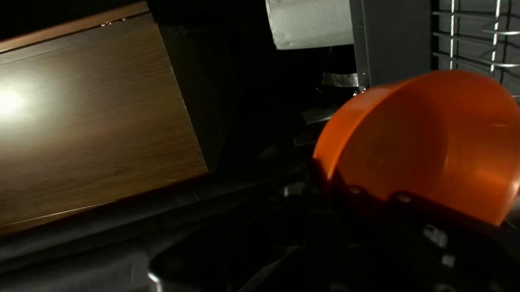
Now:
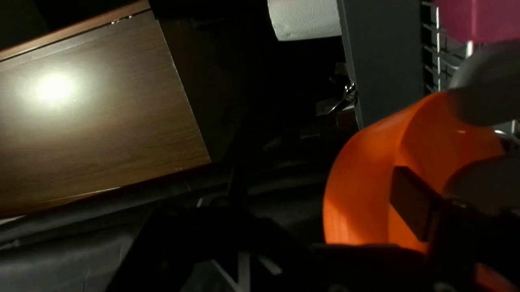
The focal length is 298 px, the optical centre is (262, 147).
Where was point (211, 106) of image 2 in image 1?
[203, 115]
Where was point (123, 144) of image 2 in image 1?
[109, 157]
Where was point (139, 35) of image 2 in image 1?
[134, 39]
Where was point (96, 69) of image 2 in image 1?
[81, 75]
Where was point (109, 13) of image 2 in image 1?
[100, 14]
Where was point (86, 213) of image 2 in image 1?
[74, 233]
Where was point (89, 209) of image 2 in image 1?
[77, 228]
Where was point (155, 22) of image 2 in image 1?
[154, 25]
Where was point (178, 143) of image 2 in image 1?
[172, 153]
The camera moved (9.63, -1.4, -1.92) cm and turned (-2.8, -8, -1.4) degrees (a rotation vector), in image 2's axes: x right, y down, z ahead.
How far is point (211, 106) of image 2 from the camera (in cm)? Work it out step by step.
Match in image 1: (203, 115)
Lens distortion: small
Corrected for the turn = (203, 115) rotated by (2.8, 8, 1.4) degrees = (246, 100)
Parallax in x = 246 - 211 = 35 px
Pixels from centre = 246 - 262 = -16 px
Depth = (focal length * move right - pixels from centre * move ahead) / parallax = (298 * 9.63 - (-16) * (-1.92)) / 35 = (2869.74 - 30.72) / 35 = 2839.02 / 35 = 81.1 cm
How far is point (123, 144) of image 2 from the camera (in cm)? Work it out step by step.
Match in image 1: (109, 157)
Lens distortion: small
Corrected for the turn = (109, 157) rotated by (2.8, 8, 1.4) degrees = (158, 139)
Parallax in x = 158 - 123 = 35 px
Pixels from centre = 158 - 262 = -104 px
Depth = (focal length * move right - pixels from centre * move ahead) / parallax = (298 * 9.63 - (-104) * (-1.92)) / 35 = (2869.74 - 199.68) / 35 = 2670.06 / 35 = 76.3 cm
